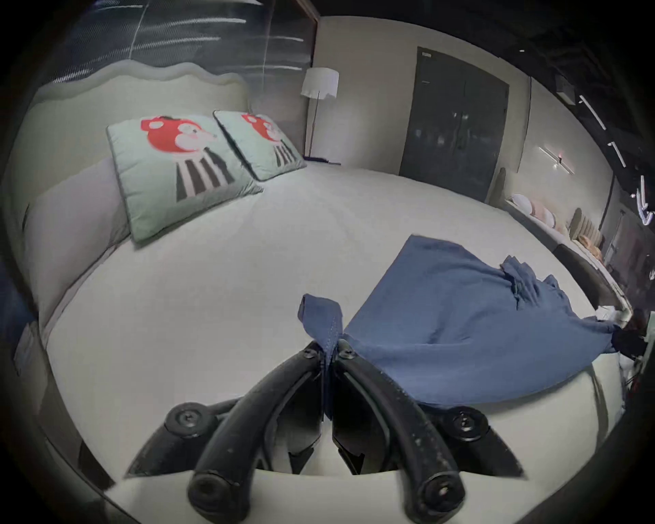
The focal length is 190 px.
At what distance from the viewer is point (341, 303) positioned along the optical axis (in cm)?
24.3

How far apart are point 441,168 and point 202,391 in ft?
10.077

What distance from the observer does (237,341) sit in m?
0.185

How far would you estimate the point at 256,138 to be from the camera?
68.7 cm

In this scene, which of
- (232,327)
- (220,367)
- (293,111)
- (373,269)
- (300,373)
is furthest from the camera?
(293,111)

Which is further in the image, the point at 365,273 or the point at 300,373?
the point at 365,273

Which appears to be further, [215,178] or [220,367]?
[215,178]

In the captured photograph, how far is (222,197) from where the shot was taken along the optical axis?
0.455 metres

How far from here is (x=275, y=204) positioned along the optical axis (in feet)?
1.628

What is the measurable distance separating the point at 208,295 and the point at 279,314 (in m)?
0.106

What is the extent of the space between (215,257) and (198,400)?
0.228m

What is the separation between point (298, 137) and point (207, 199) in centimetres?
223.2

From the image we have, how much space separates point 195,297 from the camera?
0.733ft

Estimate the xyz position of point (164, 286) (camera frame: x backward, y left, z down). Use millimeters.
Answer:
(-228, 249, 37)

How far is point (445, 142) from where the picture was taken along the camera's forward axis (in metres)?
1.996

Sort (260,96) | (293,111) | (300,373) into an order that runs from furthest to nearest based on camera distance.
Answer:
(293,111) → (260,96) → (300,373)

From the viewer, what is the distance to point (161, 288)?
8.82 inches

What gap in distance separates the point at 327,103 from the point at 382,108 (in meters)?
0.737

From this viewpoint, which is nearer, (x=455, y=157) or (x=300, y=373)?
(x=300, y=373)

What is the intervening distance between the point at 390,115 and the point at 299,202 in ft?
8.088

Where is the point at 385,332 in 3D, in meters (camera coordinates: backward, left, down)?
(-0.201, -0.064, 0.078)

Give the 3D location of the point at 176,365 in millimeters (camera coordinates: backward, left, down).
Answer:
(-146, 160, 109)

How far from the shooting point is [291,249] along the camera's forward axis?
0.331 m
